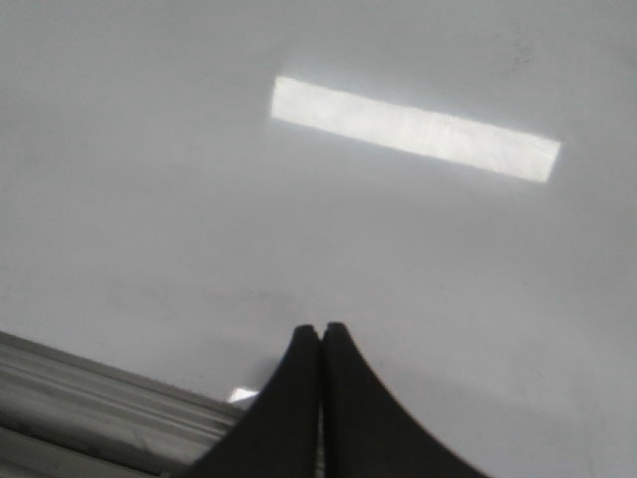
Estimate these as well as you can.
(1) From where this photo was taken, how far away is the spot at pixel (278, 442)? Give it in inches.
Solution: About 2.7 inches.
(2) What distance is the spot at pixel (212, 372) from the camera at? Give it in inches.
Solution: Estimated at 6.2 inches.
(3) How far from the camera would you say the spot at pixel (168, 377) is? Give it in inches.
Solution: Close to 6.1 inches.
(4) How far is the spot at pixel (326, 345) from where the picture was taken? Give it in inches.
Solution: That's 4.0 inches.
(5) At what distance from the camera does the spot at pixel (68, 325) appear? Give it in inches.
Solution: Looks like 6.2 inches.
